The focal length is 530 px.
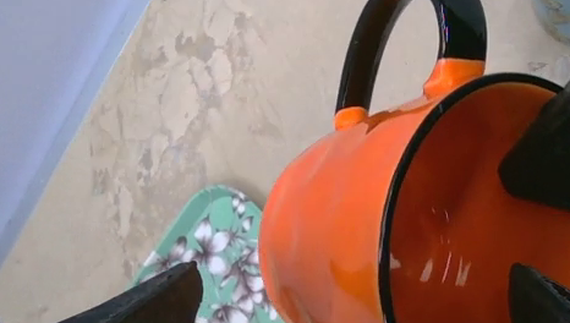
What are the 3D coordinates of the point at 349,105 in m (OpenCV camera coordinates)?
(0.021, -0.018, 0.167)

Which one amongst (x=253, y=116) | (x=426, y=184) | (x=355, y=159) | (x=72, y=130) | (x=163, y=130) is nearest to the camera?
(x=355, y=159)

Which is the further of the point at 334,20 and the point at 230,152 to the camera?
the point at 230,152

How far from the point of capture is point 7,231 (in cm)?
65.9

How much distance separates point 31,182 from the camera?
0.64 m

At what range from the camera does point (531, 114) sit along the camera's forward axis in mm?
132

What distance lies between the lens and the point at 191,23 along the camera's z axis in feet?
1.78

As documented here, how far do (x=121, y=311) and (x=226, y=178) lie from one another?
405mm

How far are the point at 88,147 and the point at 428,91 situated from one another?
20.93 inches

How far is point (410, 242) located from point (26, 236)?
1.918ft

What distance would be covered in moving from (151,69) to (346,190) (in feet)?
1.55

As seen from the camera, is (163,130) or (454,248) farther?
(163,130)

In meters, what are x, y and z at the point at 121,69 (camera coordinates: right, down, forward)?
(-0.163, -0.094, 0.583)

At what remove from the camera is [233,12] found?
0.52 metres

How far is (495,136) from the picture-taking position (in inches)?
5.50

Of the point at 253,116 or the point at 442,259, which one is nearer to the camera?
the point at 442,259

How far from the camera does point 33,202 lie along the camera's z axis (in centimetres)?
63.9

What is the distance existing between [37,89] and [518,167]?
554 millimetres

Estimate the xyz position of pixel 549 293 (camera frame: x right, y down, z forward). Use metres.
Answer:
(0.057, 0.029, 0.105)

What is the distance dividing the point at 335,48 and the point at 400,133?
363mm

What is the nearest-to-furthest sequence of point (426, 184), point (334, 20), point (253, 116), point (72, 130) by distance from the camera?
point (426, 184) < point (334, 20) < point (253, 116) < point (72, 130)

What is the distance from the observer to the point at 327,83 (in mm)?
467

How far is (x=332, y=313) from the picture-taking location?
129mm
